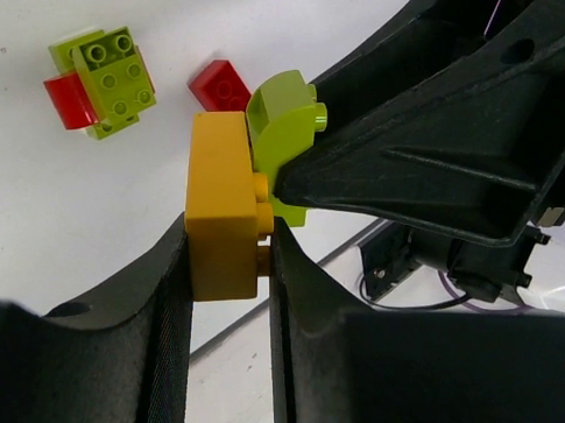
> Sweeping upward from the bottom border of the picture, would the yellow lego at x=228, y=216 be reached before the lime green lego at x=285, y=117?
yes
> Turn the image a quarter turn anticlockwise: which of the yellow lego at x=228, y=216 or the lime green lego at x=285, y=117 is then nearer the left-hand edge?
the lime green lego
